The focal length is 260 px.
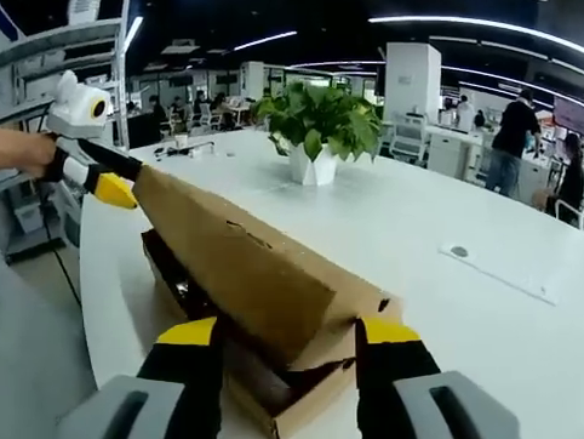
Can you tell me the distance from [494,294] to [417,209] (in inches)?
13.17

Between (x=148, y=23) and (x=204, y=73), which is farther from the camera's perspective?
(x=204, y=73)

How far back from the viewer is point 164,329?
0.887ft

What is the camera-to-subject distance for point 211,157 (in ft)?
3.443

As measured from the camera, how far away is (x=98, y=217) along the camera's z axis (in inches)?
20.52

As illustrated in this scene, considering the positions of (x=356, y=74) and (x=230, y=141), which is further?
(x=356, y=74)

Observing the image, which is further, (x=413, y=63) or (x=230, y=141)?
(x=413, y=63)

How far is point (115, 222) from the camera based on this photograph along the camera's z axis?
50.5 cm

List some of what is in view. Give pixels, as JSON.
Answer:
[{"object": "lid", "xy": [242, 268]}]

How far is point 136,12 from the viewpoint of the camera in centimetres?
235.9

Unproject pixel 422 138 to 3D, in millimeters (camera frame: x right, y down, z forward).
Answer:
(1621, -980, 2759)

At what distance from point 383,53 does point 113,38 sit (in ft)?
17.657

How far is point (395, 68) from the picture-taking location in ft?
14.763

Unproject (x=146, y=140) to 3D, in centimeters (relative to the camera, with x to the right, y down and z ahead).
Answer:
(-151.4, -81.3, 224.8)

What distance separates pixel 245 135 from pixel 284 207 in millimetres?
1178

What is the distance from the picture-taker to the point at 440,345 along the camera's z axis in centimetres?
25.2

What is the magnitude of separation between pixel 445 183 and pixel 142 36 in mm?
5830

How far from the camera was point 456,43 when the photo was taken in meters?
3.459
